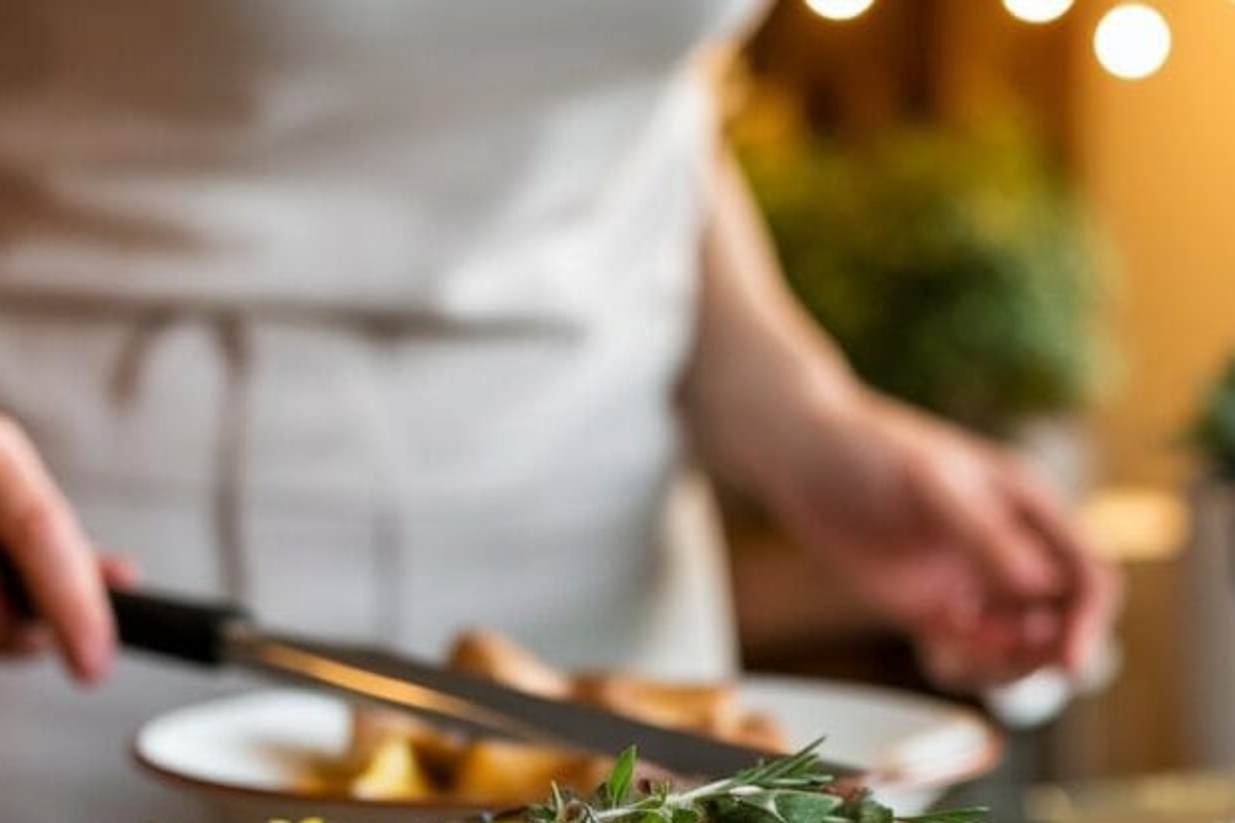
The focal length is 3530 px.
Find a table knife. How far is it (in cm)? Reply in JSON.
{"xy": [405, 681], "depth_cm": 88.1}
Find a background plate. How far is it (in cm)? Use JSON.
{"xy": [317, 731], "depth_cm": 99.9}
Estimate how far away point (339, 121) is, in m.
1.096
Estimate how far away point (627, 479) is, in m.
1.184
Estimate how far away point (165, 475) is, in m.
1.101
